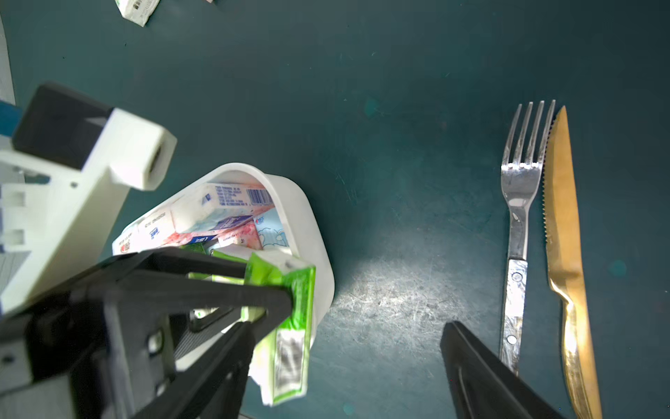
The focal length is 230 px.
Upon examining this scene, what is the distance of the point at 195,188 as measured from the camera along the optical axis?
0.205 metres

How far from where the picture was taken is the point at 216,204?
20.1cm

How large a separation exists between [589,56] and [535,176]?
0.081 meters

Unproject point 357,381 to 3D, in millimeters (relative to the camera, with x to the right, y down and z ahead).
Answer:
(20, 166, 239)

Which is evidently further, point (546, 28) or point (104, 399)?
point (546, 28)

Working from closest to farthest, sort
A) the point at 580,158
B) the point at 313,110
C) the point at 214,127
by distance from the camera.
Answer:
the point at 580,158, the point at 313,110, the point at 214,127

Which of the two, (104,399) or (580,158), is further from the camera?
(580,158)

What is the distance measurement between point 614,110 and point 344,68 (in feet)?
0.661

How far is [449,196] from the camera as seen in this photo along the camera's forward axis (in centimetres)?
19.8

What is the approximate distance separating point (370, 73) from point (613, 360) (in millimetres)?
276

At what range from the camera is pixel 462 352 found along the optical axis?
8.3 cm

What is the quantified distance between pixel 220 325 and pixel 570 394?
0.847ft

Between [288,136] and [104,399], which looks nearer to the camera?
[104,399]

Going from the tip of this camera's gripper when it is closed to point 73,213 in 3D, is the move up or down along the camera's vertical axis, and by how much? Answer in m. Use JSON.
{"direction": "up", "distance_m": 0.048}

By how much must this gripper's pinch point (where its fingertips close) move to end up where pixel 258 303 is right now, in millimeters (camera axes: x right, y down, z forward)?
(-47, -3, 31)

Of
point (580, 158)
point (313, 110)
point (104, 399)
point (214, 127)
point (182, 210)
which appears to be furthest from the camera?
point (214, 127)

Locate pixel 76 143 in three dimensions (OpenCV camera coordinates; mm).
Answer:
(-114, -25, 102)

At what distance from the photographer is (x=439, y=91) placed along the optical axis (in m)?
0.196

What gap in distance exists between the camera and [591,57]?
16.0cm

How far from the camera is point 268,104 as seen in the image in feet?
0.848

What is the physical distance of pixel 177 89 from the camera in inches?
12.18

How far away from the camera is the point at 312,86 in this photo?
238mm

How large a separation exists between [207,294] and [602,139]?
26.1 centimetres

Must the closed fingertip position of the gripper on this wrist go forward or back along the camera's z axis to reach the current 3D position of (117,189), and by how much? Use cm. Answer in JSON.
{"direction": "forward", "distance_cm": 1.9}

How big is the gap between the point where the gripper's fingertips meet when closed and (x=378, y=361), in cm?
16.6

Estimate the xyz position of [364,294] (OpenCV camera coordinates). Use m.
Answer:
(0.027, 0.080, 0.231)

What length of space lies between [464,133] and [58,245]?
0.247 metres
